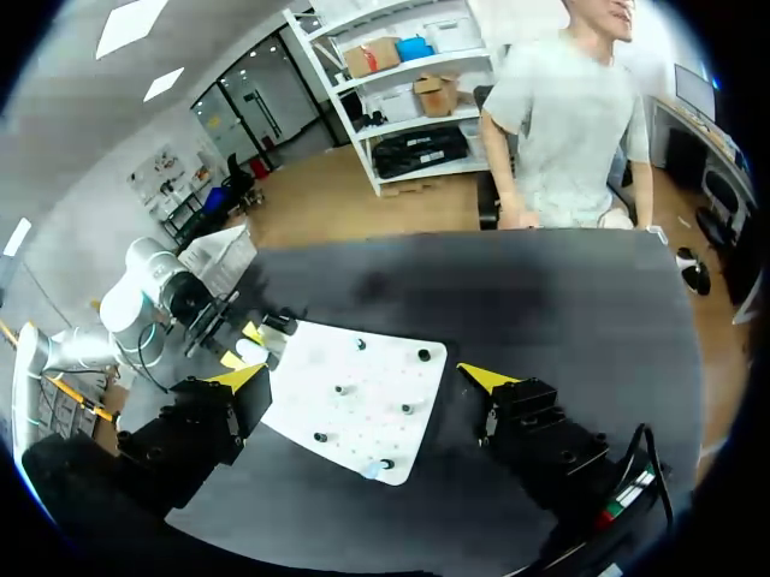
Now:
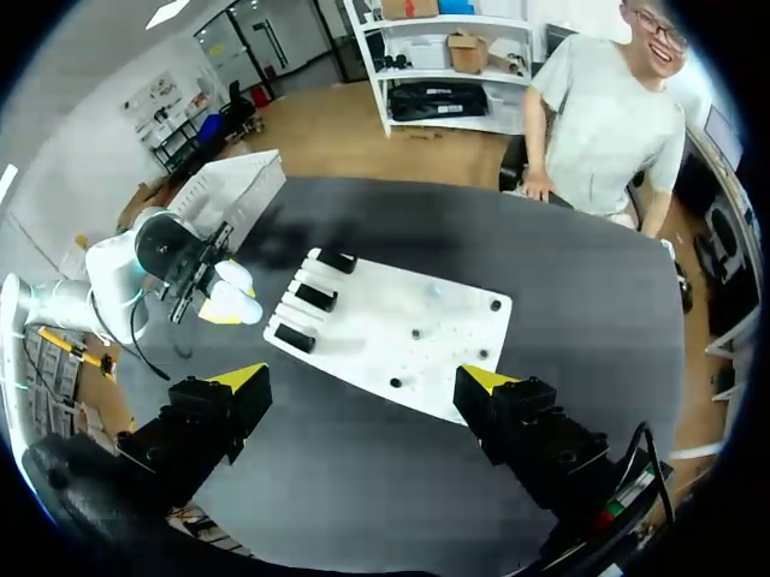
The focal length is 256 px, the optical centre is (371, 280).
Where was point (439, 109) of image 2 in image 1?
[422, 159]
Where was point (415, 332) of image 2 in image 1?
[338, 386]
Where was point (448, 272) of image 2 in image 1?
[379, 324]
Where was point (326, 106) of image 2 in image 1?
[321, 172]
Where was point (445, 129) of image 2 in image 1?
[431, 178]
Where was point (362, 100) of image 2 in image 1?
[352, 162]
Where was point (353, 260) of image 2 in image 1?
[292, 322]
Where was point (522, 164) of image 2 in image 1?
[493, 195]
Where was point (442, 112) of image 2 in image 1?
[425, 161]
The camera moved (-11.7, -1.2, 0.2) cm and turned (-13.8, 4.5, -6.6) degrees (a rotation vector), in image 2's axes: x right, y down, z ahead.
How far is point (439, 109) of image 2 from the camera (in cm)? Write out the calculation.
Same point in image 1: (422, 159)
Lens distortion: too large to triangulate
Depth by eye ≈ 153.1 cm
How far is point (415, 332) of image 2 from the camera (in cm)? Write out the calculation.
Same point in image 1: (338, 386)
Lens distortion: too large to triangulate
Depth by eye ≈ 28.0 cm
